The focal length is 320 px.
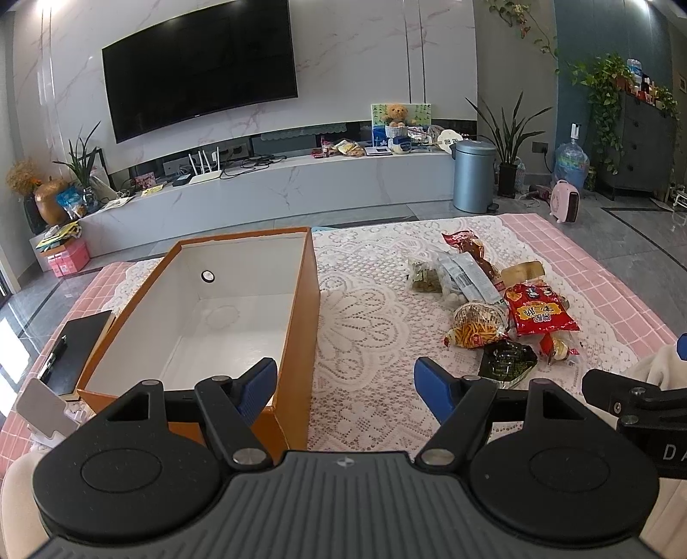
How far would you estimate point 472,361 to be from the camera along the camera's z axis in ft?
1.204

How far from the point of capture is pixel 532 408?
7.1cm

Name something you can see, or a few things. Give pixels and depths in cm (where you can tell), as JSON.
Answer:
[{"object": "orange-stick bag", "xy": [477, 329], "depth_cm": 36.6}, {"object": "black clipboard", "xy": [79, 339], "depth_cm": 42.6}, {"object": "red bag", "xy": [538, 311], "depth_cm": 37.1}, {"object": "phone", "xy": [43, 413]}, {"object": "orange box", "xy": [300, 310]}, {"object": "dark green packet", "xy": [508, 359], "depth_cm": 33.6}]

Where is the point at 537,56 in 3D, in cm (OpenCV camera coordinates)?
(143.3, -170.8, 158.7)

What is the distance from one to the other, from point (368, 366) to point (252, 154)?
6.157 feet

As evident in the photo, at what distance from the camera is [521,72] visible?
1.667 metres

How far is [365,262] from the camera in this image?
1.898 ft

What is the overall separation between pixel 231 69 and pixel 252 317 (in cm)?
168.7

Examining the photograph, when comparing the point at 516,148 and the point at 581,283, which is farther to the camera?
the point at 516,148

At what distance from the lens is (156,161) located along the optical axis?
1.765m

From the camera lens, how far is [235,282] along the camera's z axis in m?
0.497

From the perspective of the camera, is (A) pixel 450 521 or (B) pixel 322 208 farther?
(B) pixel 322 208

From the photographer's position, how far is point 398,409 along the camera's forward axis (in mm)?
330

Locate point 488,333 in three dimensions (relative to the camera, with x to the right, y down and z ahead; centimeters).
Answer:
(17.0, 5.4, 35.0)

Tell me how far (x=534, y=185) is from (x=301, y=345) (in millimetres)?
2334

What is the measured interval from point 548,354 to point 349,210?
5.375 ft

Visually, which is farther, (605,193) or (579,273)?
(605,193)

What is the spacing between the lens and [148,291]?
363mm
